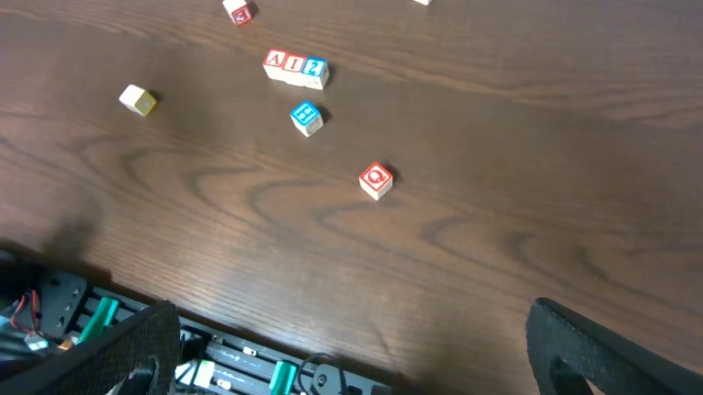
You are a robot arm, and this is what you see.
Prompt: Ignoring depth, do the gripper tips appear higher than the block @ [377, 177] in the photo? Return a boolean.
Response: false

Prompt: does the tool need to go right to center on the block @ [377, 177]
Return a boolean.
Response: true

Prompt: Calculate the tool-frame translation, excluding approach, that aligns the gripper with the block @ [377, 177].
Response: right: 3 cm, down: 9 cm

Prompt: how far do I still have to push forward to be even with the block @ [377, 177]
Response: about 33 cm

